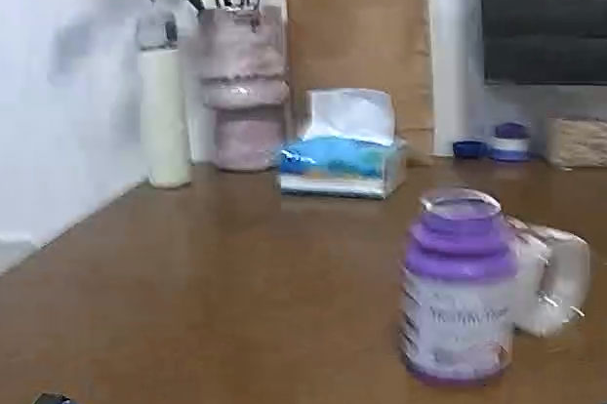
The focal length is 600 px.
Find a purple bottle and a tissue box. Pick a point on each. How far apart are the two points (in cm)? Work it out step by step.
Purple bottle: at (460, 266), depth ≈ 31.0 cm
Tissue box: at (313, 165), depth ≈ 70.9 cm
Difference in the image plane ≈ 13.0 cm
Depth difference = 70.9 - 31.0 = 39.9 cm
Distance = sqrt(difference in the image plane^2 + depth difference^2) = sqrt(13.0^2 + 39.9^2) = 42.0 cm
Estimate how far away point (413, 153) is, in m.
0.859
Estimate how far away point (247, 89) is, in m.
0.823
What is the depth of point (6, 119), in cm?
101.0
